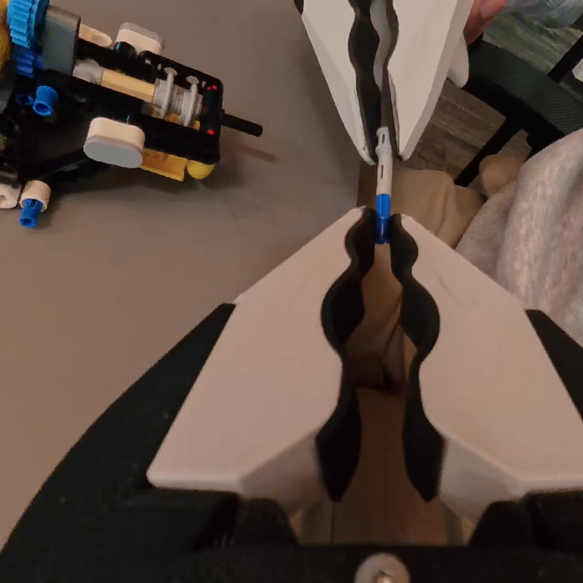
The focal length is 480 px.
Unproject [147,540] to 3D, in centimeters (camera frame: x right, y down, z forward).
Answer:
(-1.6, 3.0, 6.4)

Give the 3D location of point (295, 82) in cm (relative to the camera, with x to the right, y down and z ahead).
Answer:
(0.4, -12.5, 28.0)

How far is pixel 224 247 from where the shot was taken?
201 mm

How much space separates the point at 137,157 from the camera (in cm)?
15.9

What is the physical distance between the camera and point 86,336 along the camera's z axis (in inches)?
6.54

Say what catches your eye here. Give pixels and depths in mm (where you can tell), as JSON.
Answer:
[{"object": "grey table", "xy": [7, 337], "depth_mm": 159}, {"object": "part-built lego vehicle", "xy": [7, 87], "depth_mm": 178}, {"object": "small blue pin", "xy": [381, 207]}]

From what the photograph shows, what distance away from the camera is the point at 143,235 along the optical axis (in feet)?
0.63

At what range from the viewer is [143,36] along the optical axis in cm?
19.0

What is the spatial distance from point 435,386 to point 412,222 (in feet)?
0.18

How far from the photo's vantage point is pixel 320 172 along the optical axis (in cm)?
24.7

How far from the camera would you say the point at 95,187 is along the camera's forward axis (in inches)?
7.70

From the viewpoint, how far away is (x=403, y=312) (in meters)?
0.12
